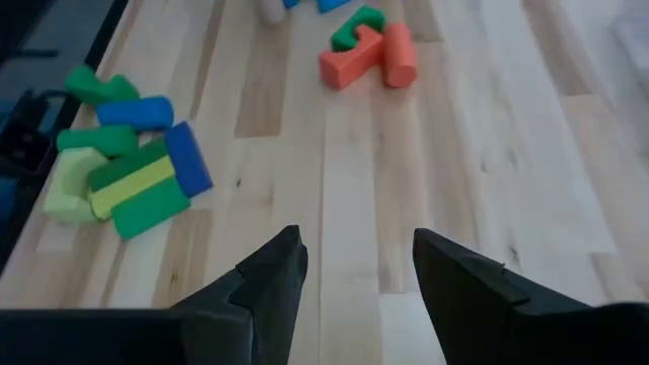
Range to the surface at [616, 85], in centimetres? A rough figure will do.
30 centimetres.

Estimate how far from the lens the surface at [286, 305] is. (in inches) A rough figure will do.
3 inches.

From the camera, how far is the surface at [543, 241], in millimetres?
247 millimetres.

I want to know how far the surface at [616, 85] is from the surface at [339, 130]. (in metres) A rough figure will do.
0.26 metres.

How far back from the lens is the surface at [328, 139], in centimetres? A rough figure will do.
31 centimetres.

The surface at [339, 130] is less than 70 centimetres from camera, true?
Yes.

